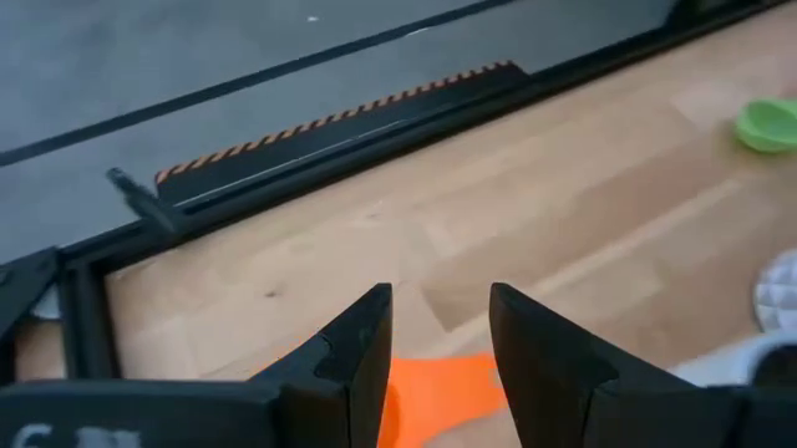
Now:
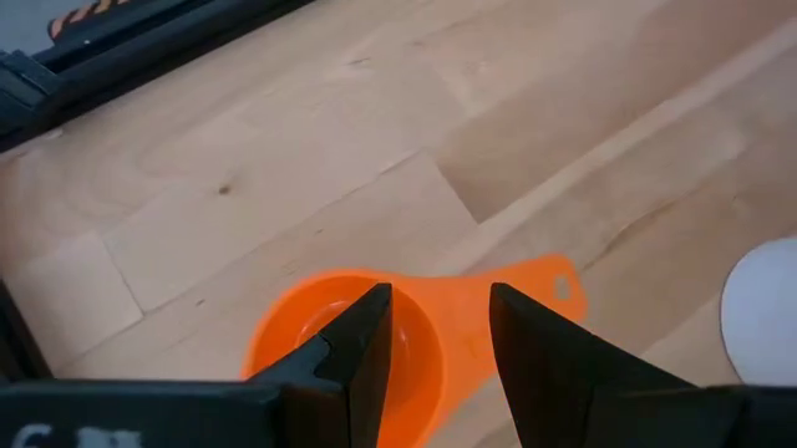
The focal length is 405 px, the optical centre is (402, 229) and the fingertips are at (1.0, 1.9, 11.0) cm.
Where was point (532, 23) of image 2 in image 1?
[496, 195]
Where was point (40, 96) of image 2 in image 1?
[175, 228]
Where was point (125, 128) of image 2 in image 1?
[217, 250]
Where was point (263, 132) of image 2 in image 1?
[304, 258]
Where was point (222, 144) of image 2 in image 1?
[276, 264]
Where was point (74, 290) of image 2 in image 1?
[159, 354]
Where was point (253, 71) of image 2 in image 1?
[303, 219]
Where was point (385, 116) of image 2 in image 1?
[387, 252]
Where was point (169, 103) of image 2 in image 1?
[248, 236]
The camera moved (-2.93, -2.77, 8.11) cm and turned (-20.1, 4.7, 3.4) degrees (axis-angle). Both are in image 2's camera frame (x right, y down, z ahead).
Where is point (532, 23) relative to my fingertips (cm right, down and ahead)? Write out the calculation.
Same point in image 1: (496, 195)
Lens distortion: small
With the camera's turn undone = (496, 195) rotated by (20.1, -4.7, -3.4) degrees = (462, 38)
Shift in x = 462 - 532 = -70 px
Pixels from centre = 462 - 402 = 60 px
Depth = (focal length * move right - pixels from centre * move ahead) / shift = (405 * (-2.93) - 60 * 8.11) / (-70) = (-1186.65 - 486.6) / (-70) = -1673.25 / (-70) = 23.9 cm
Right of the camera: about 7.8 cm
Down from the camera: about -12.3 cm
Offset = (right, down, depth) - fingertips = (7.8, -12.3, 23.9) - (1.0, 1.9, 11.0) = (6.8, -14.2, 12.9) cm
Would closing now pinch that exact spot? no
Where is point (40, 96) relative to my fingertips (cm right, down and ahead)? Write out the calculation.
Same point in image 1: (175, 228)
Lens distortion: small
With the camera's turn undone = (175, 228) rotated by (20.1, -4.7, -3.4) degrees = (109, 92)
Shift in x = 109 - 40 = 69 px
Pixels from centre = 109 - 402 = -293 px
Depth = (focal length * move right - pixels from centre * move ahead) / shift = (405 * (-2.93) - (-293) * 8.11) / 69 = (-1186.65 - (-2376.23)) / 69 = 1189.58 / 69 = 17.2 cm
Right of the camera: about -15.6 cm
Down from the camera: about -5.7 cm
Offset = (right, down, depth) - fingertips = (-15.6, -5.7, 17.2) - (1.0, 1.9, 11.0) = (-16.6, -7.6, 6.2) cm
Would closing now pinch that exact spot? no
